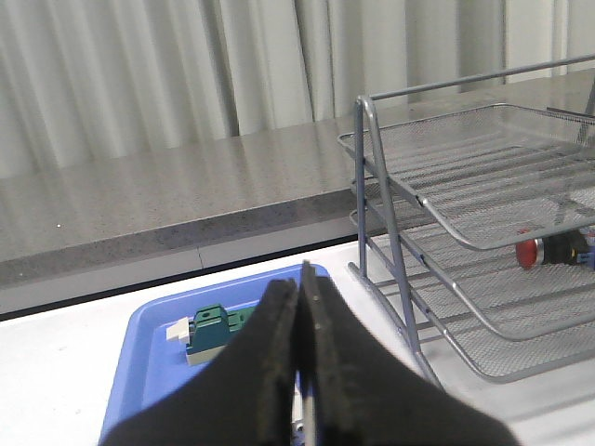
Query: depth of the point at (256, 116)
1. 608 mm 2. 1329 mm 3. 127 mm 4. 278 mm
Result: 2
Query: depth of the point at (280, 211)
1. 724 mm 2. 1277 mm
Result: 1
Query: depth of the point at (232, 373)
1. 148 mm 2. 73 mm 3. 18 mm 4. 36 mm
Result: 2
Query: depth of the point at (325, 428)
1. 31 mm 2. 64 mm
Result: 2
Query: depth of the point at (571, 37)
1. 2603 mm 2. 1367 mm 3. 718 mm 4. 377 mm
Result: 2
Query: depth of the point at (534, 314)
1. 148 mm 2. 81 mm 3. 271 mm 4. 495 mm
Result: 4
